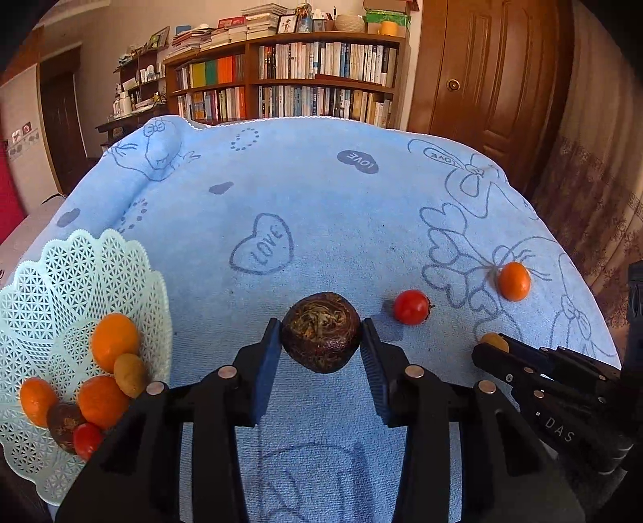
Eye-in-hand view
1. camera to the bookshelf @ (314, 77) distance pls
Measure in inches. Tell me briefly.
Relative to the camera, the bookshelf @ (314, 77) sits at a depth of 39.2 in.
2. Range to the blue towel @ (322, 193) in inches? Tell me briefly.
The distance from the camera to the blue towel @ (322, 193) is 11.4 in.
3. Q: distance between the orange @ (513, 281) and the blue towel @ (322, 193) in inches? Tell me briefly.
Straight-line distance, the orange @ (513, 281) to the blue towel @ (322, 193): 9.3 in.
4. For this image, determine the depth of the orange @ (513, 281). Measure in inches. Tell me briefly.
The z-distance from the camera to the orange @ (513, 281) is 7.3 in.
